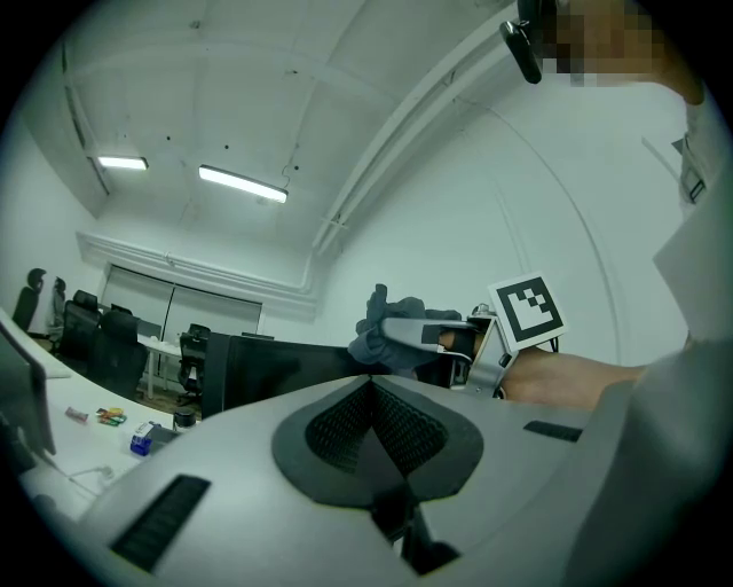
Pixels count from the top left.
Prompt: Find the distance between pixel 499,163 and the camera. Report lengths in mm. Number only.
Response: 735

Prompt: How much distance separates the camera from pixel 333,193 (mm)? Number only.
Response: 2435

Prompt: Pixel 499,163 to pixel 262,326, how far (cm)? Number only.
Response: 360.0

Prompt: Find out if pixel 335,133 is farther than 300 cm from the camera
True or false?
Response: False

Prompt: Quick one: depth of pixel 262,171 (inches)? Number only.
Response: 78.4

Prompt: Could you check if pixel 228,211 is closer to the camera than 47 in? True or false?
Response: False

